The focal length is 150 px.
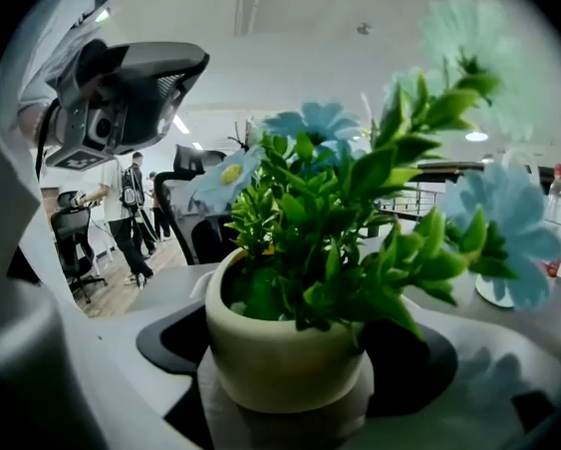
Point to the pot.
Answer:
(281, 348)

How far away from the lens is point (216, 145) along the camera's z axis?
19.161ft

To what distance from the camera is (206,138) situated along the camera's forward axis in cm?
540.4

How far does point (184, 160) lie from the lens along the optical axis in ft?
2.144

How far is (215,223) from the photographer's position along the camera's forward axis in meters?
0.785

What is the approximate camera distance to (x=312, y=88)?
180.1 cm

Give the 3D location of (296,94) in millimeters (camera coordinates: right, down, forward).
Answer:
(216, -1933, 1809)

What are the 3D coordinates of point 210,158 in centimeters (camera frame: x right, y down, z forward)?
(-39.8, -37.8, 77.7)

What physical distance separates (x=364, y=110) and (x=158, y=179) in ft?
10.255

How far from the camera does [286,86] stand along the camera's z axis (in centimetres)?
173.4

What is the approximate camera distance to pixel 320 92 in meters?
1.845

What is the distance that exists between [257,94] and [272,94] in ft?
0.698

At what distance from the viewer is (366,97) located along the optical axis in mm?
1971
